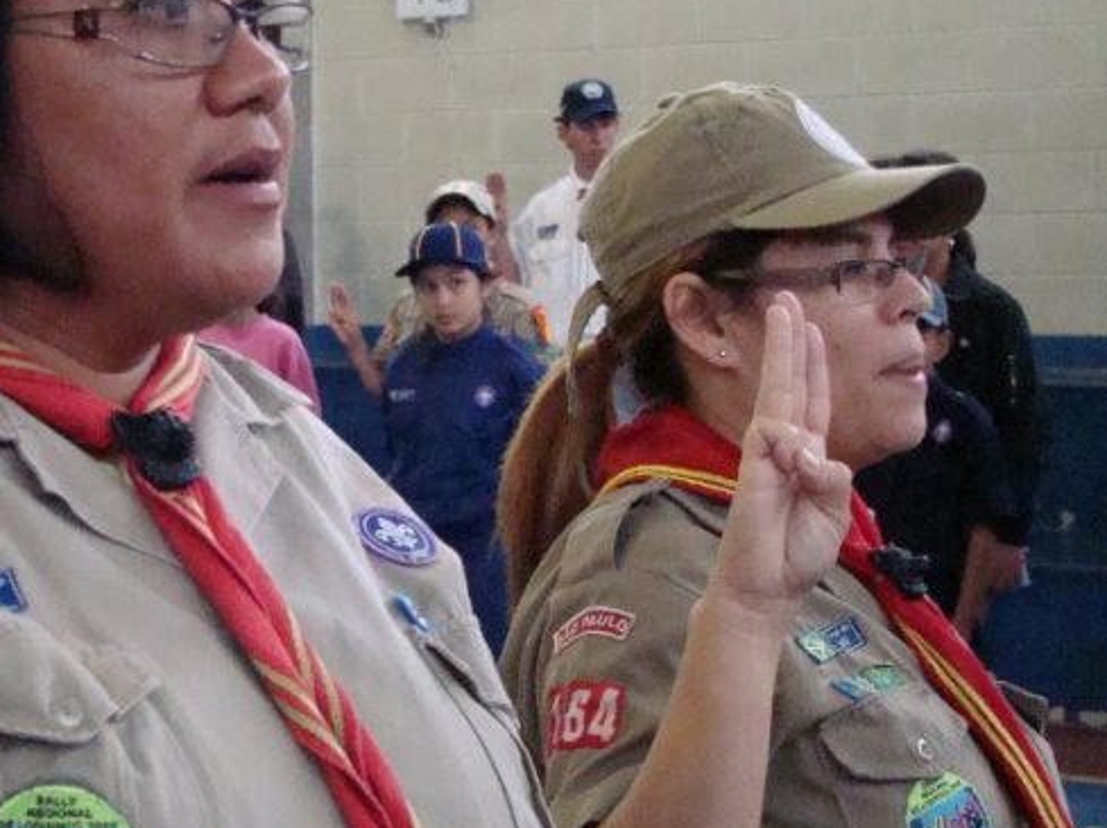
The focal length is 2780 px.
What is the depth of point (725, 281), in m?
1.78
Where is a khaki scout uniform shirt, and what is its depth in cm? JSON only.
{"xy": [816, 754], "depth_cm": 161.4}
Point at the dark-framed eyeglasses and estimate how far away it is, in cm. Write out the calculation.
Position in the image: (182, 26)
Endpoints: (10, 21), (309, 30)
Size in pixels = sqrt((309 - 10)**2 + (30 - 21)**2) = 299 px
Physical size ~ 14.6 cm
Distance from the camera = focal length * physical size / size in pixels = 2780 * 14.6 / 299 = 135.7 cm
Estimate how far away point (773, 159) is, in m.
1.77
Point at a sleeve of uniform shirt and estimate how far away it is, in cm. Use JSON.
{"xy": [605, 654], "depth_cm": 164.6}
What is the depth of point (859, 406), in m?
1.75
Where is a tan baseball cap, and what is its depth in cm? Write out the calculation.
Position in the image: (752, 179)
Endpoints: (589, 193), (979, 175)
Size in pixels = sqrt((979 - 589)**2 + (193 - 175)**2) = 390 px
Physical size ~ 24.9 cm
Distance from the camera = focal length * physical size / size in pixels = 2780 * 24.9 / 390 = 177.5 cm
